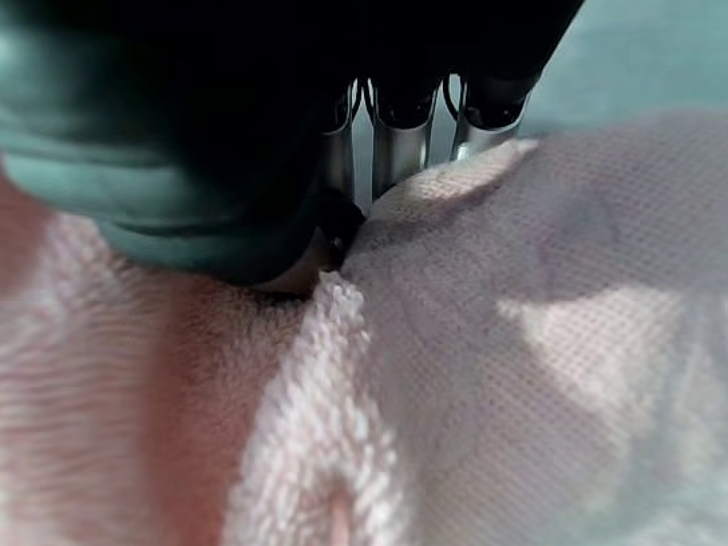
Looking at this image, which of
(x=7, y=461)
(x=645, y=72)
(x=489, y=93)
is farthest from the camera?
(x=645, y=72)

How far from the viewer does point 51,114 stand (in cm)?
5.0

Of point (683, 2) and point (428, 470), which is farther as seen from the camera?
point (683, 2)

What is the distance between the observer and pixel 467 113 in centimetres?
10.3

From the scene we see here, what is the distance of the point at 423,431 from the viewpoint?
0.09 m

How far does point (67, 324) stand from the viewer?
8.2cm

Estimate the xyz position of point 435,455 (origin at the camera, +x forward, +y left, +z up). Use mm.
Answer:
(88, -15, -39)

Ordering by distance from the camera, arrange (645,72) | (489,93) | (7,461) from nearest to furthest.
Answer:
(7,461) < (489,93) < (645,72)

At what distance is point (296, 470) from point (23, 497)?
0.05 metres

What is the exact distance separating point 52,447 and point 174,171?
0.175ft

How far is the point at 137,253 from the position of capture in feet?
0.28

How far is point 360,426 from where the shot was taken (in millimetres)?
81

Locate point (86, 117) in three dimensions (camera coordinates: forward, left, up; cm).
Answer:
(5.0, 3.2, 1.8)

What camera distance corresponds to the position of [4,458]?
0.226ft

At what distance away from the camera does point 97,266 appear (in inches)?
3.43

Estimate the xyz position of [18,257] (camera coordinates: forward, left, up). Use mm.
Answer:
(81, 66, 3)

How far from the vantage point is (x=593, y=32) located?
0.554 ft

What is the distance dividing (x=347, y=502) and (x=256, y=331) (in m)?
0.04

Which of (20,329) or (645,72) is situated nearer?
(20,329)

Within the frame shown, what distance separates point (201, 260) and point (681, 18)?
20.5 centimetres

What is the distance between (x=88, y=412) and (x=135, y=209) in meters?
0.04

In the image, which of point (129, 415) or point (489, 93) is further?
point (489, 93)
